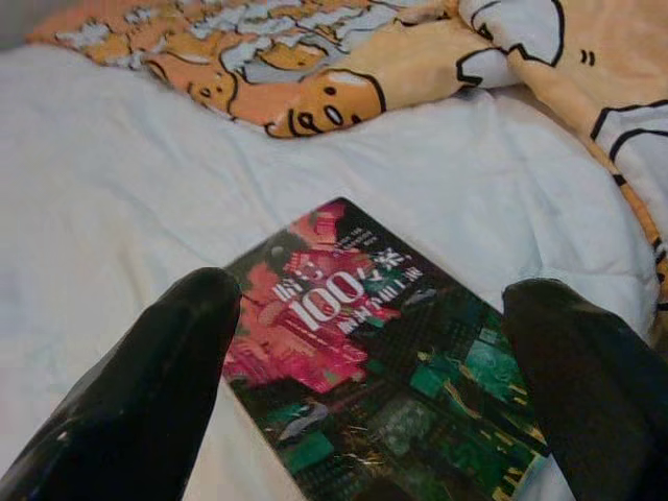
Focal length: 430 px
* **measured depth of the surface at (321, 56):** 55.5 centimetres
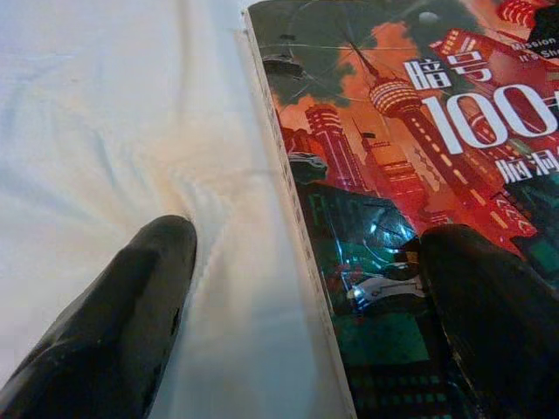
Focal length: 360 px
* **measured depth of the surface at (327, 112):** 11.9 centimetres
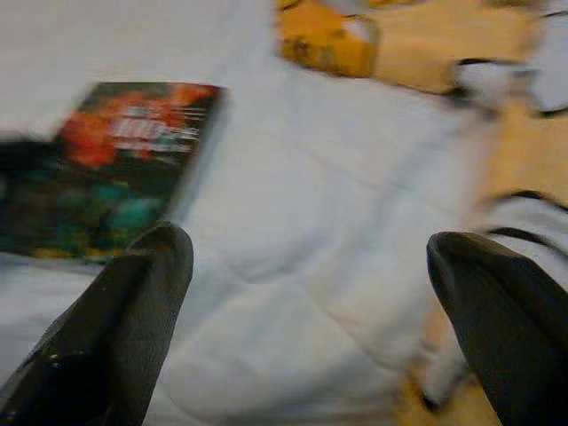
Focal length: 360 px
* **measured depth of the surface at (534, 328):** 6.3 centimetres
